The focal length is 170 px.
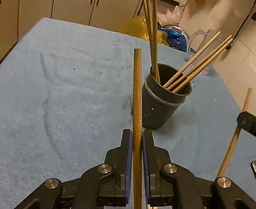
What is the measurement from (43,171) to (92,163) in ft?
0.246

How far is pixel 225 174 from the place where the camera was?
0.295 meters

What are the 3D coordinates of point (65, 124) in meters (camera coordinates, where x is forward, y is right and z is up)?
(0.271, -0.104, -0.034)

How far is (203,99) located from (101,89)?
0.289 m

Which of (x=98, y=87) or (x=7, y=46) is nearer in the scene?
(x=98, y=87)

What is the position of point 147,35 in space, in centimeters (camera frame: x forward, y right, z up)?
(79.5, 9.3, 33.4)

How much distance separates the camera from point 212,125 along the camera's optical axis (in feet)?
1.277

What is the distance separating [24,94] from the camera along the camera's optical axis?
0.279 metres

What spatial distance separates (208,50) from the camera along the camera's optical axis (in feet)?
1.671

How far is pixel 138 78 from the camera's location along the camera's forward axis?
0.467 ft

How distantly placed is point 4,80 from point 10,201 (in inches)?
9.05

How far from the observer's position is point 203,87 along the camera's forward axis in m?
0.503

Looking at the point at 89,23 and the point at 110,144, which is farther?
the point at 89,23

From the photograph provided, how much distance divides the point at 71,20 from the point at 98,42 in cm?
108.6

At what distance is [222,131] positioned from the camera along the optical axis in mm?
386

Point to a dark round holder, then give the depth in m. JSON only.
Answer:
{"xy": [161, 103], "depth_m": 0.275}

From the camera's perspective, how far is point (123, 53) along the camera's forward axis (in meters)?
0.486

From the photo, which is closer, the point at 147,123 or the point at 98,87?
the point at 147,123
